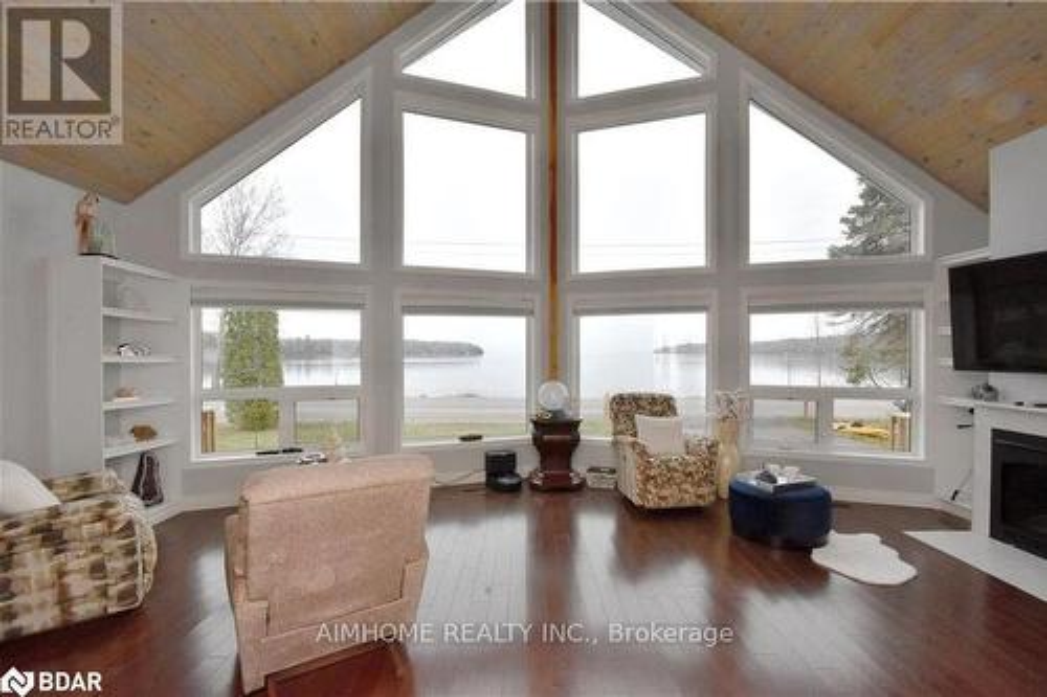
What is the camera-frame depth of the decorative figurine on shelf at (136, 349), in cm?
423.8
